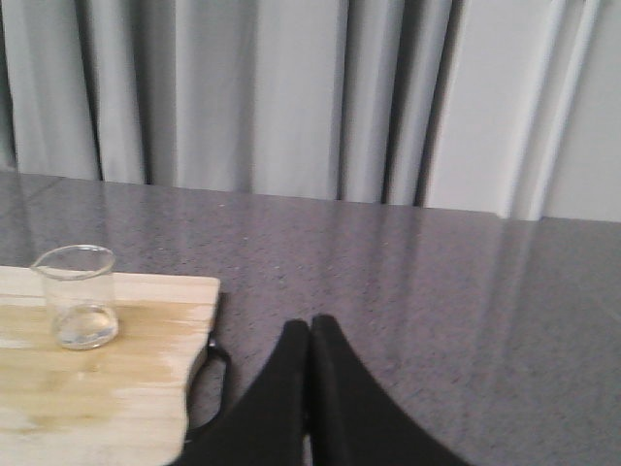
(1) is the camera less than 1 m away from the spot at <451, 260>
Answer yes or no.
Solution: yes
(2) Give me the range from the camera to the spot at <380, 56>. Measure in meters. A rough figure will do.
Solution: 0.68 m
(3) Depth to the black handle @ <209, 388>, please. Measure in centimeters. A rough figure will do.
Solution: 34 cm
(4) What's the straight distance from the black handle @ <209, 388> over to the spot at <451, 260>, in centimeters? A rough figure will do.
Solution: 35 cm
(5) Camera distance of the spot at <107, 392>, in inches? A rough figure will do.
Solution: 12 in
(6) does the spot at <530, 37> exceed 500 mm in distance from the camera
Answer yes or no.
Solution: yes
